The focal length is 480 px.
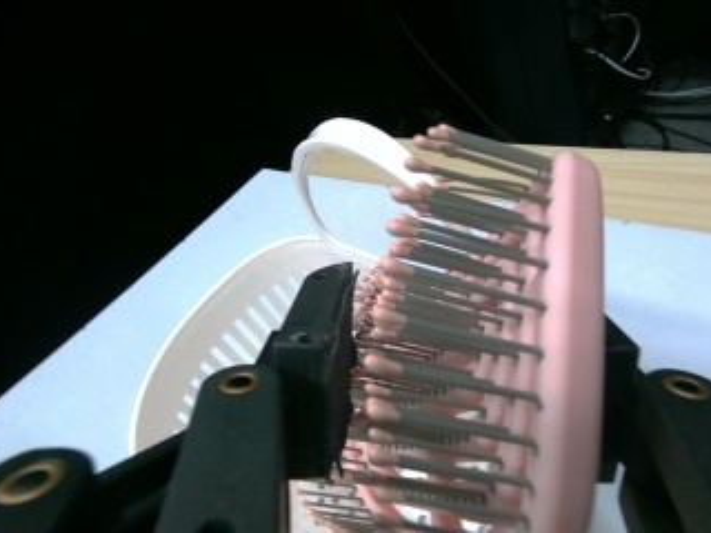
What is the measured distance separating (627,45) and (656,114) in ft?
0.76

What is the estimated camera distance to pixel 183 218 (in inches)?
41.77

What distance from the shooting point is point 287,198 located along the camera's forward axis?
47.0 cm

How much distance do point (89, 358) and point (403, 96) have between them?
44.43 inches

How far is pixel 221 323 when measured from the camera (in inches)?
8.78

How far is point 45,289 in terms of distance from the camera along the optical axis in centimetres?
93.2

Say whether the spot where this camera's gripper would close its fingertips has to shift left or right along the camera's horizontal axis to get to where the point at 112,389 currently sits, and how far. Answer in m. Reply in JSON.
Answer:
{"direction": "left", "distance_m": 0.201}

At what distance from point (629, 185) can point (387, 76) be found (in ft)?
3.65

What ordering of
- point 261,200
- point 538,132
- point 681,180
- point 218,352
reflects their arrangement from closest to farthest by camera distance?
1. point 218,352
2. point 681,180
3. point 261,200
4. point 538,132

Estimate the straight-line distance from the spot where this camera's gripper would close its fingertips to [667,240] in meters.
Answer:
0.21

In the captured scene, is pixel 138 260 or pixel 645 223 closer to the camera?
pixel 645 223

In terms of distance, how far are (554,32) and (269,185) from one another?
3.001 feet

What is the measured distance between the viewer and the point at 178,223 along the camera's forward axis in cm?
105.7

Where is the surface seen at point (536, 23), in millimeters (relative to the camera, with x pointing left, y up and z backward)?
(-419, 563, -1086)

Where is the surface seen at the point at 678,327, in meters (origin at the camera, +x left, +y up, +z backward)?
(-0.150, -0.028, -0.214)

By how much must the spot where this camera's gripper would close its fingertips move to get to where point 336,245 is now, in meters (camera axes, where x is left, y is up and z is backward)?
(0.023, 0.015, -0.090)

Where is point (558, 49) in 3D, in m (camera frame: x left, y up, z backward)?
(-0.481, 0.513, -1.108)

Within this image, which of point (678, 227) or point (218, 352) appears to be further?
point (678, 227)

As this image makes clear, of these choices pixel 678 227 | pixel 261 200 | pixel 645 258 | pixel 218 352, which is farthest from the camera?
pixel 261 200

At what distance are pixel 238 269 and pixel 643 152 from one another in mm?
280

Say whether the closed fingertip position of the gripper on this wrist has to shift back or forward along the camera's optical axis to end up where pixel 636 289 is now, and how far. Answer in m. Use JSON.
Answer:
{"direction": "forward", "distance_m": 0.126}

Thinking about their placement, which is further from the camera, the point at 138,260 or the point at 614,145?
the point at 614,145

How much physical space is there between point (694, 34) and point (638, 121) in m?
0.28

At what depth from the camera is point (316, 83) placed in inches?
46.75

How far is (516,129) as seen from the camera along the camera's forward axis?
51.44 inches

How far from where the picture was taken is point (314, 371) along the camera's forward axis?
0.236 feet

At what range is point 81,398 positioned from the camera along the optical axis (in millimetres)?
390
